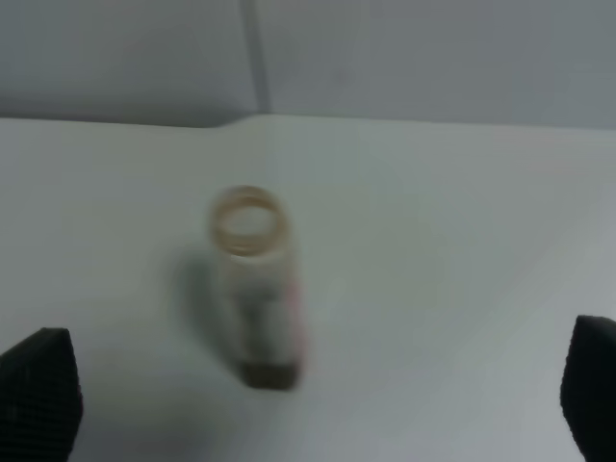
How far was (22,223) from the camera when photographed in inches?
19.30

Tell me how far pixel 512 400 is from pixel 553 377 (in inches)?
1.35

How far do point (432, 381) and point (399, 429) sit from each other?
4.1 centimetres

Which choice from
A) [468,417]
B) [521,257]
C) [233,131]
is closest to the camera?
[468,417]

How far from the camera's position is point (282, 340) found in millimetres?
323

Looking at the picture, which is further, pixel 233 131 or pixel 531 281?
pixel 233 131

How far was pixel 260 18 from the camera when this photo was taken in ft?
1.571

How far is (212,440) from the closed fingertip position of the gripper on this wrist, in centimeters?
27.3

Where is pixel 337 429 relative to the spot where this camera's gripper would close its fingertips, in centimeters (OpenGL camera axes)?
(1.5, -9.3, -24.9)

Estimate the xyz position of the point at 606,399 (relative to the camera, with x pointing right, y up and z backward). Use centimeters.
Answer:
(5.6, -3.0, -10.8)

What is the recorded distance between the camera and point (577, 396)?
0.118 meters

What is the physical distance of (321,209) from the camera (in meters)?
0.490

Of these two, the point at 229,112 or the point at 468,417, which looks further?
the point at 229,112

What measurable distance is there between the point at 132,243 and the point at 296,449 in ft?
0.709

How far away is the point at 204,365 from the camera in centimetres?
40.0

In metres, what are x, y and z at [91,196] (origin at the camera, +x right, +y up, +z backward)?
(-0.186, 0.033, -0.508)

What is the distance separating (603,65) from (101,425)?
0.467 m

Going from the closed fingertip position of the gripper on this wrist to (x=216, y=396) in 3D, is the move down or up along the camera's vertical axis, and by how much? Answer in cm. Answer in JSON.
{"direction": "down", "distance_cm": 7.6}

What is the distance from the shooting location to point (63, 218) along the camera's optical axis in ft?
1.617

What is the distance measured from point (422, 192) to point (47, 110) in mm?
392

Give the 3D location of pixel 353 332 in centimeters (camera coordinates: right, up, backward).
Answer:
(3.4, -7.0, -41.3)

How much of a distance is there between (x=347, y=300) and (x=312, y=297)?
2.7 cm

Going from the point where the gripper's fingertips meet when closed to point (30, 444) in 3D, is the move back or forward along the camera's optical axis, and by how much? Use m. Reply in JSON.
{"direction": "back", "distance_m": 0.021}

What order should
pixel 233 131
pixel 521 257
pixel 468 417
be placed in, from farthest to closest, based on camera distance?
pixel 233 131
pixel 521 257
pixel 468 417

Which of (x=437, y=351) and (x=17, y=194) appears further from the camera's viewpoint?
(x=17, y=194)

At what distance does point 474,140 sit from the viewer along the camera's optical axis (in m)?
0.538

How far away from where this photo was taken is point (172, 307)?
432 mm
